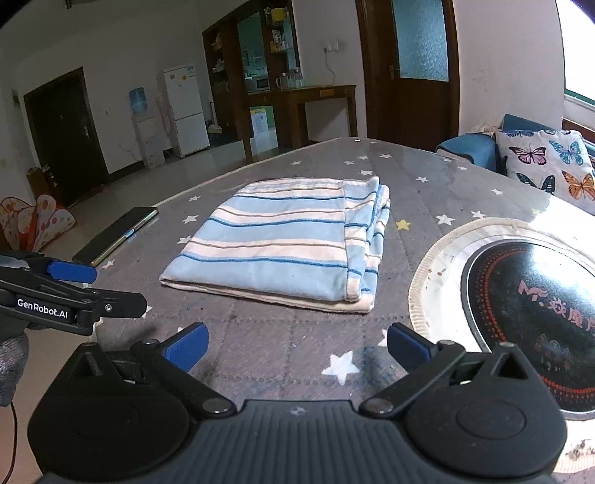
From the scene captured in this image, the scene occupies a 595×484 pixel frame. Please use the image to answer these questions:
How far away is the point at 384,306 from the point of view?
21.9 cm

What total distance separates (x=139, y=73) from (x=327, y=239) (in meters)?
4.665

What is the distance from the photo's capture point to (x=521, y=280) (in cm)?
21.8

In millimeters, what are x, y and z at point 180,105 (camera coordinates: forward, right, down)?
(3290, -1680, -2211)

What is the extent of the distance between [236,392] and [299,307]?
0.089m

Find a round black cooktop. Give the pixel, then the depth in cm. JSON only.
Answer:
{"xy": [528, 298], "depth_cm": 19.8}

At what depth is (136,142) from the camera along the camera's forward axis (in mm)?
3536

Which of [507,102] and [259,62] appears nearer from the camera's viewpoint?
[507,102]

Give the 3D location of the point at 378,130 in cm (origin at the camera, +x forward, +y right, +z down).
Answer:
(225.7, 72.8, -116.4)

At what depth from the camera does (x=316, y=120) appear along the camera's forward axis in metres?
2.657

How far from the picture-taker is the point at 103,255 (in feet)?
1.066

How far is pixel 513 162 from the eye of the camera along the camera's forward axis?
3.388ft

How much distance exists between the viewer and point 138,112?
10.754 feet

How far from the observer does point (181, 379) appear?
0.066 metres

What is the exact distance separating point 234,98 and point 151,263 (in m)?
4.189

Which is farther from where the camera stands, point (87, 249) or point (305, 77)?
point (305, 77)

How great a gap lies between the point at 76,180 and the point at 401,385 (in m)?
4.768

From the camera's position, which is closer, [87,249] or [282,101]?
[87,249]
